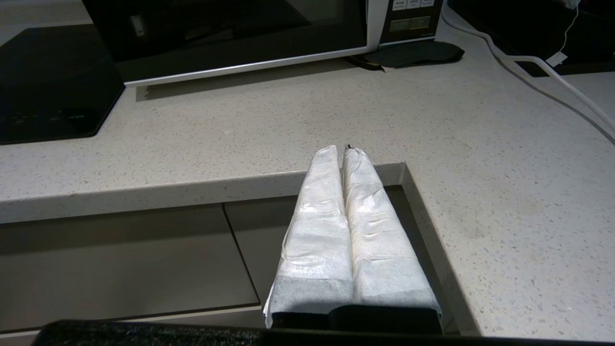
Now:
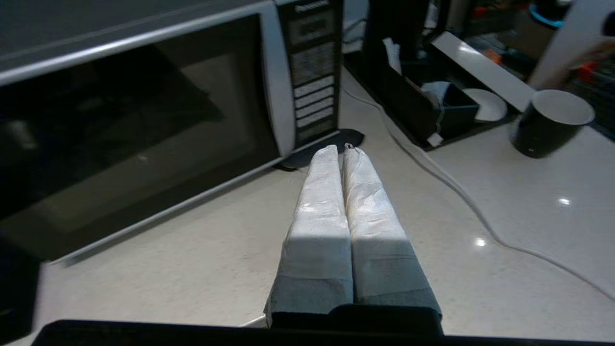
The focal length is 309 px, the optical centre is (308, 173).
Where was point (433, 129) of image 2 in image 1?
[556, 49]
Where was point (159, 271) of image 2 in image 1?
[216, 117]
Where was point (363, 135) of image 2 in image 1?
[463, 51]
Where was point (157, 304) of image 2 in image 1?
[206, 139]
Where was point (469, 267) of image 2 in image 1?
[590, 181]
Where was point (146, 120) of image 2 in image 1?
out of view
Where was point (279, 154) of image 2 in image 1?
[366, 43]
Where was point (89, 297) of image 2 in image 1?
[148, 123]
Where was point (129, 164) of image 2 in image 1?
out of view
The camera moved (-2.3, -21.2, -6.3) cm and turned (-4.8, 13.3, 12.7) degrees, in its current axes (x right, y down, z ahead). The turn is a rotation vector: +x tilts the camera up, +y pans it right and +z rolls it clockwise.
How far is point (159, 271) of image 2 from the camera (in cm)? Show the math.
Same point in image 1: (216, 117)
Lens distortion: small
With the camera's turn undone = (216, 117) rotated by (4.8, -13.3, -12.7) degrees = (113, 115)
Disparity in y = 115 − 271 = -156 px
Pixels from centre = 115 − 173 = -58 px
Depth = (focal length × move down − pixels from centre × move ahead) / disparity = (309 × (-21.2) − (-58) × (-6.3)) / (-156) = (-6550.8 − 365.4) / (-156) = -6916.2 / (-156) = 44.3 cm
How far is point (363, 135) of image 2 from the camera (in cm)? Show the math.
Same point in image 1: (463, 51)
Lens distortion: small
With the camera's turn undone = (463, 51) rotated by (4.8, -13.3, -12.7) degrees = (355, 8)
Disparity in y = 8 − 135 = -127 px
Pixels from centre = 8 − 173 = -165 px
Depth = (focal length × move down − pixels from centre × move ahead) / disparity = (309 × (-21.2) − (-165) × (-6.3)) / (-127) = (-6550.8 − 1039.5) / (-127) = -7590.3 / (-127) = 59.8 cm
